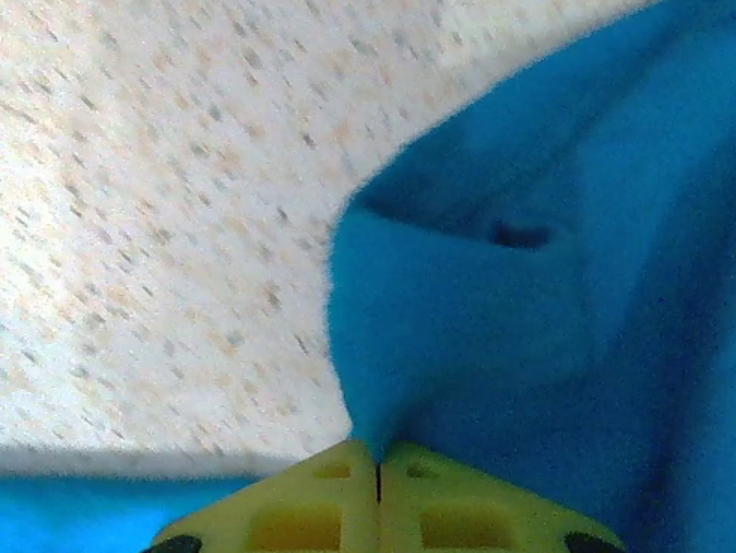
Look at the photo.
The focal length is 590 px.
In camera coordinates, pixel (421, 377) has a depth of 11.3 centimeters.
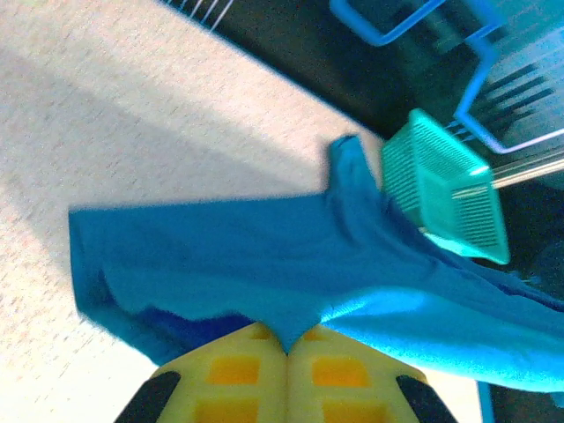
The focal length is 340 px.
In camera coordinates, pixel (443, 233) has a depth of 63.2 centimeters.
